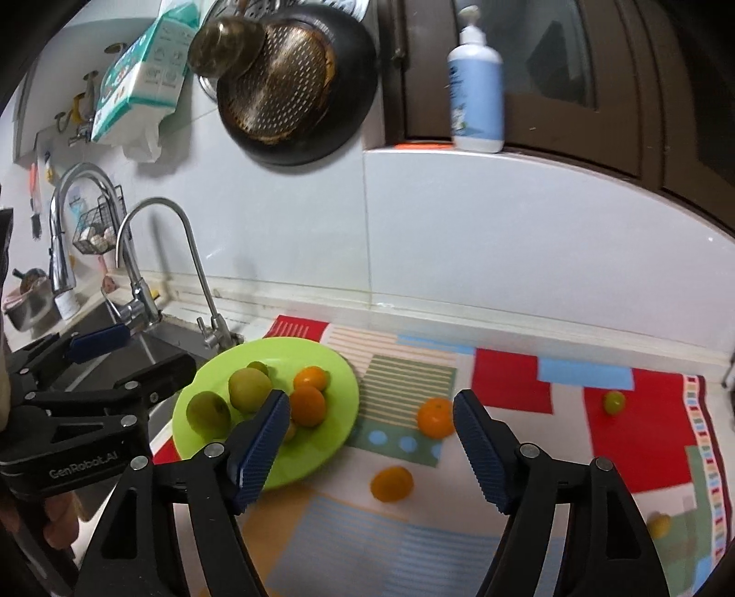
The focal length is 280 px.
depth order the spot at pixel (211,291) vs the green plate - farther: the spot at pixel (211,291)
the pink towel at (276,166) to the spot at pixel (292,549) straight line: pink towel not visible
